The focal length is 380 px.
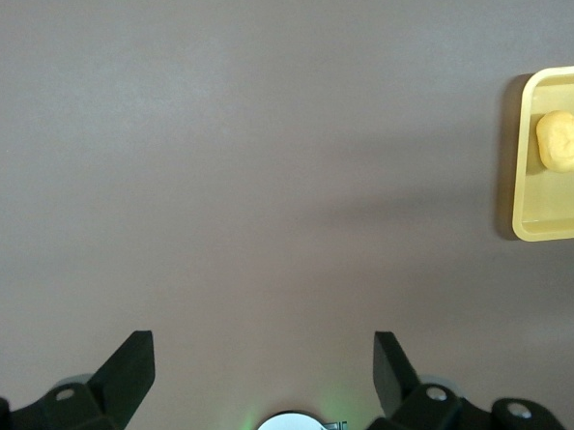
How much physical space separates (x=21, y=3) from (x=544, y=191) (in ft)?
2.68

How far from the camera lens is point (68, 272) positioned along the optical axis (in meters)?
0.60

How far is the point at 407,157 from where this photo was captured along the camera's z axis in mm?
572

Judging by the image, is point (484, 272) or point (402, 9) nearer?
point (402, 9)

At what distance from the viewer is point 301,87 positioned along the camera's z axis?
0.54 metres

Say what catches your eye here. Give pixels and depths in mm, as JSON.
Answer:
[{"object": "potato", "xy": [560, 141], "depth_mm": 538}, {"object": "tray", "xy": [556, 229], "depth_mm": 597}]

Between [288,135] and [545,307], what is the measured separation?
530 mm

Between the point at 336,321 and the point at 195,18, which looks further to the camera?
the point at 336,321

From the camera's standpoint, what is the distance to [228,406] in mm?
672

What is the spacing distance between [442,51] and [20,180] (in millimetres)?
654

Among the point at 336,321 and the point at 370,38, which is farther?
the point at 336,321

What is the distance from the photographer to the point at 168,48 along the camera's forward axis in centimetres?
52.3

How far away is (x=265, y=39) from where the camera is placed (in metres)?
0.52

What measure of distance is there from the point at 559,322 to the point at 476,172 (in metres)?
0.32

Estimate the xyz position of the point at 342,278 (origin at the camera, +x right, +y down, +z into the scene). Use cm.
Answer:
(9.1, 10.5, 61.6)

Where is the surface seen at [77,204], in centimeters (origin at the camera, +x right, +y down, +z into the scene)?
(-32.2, -1.6, 57.5)

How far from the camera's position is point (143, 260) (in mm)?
599

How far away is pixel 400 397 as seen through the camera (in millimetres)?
116
